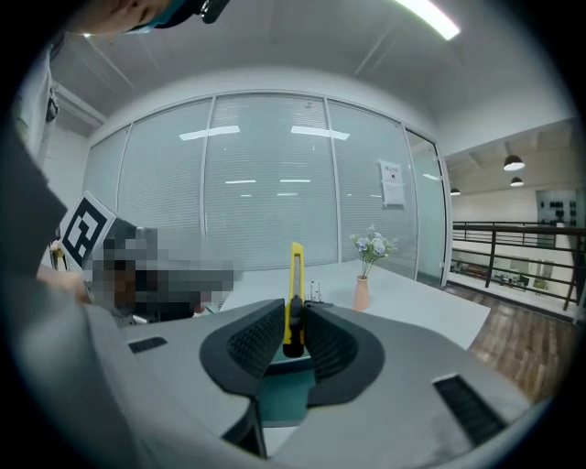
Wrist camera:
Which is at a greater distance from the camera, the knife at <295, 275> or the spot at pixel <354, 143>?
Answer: spot at pixel <354, 143>
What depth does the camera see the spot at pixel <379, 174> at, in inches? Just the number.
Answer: 49
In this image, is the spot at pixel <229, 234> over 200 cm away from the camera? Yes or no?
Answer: no
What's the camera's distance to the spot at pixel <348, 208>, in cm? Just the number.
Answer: 120
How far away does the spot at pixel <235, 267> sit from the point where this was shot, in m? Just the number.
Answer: 1.06
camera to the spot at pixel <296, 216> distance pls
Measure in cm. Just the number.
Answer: 112
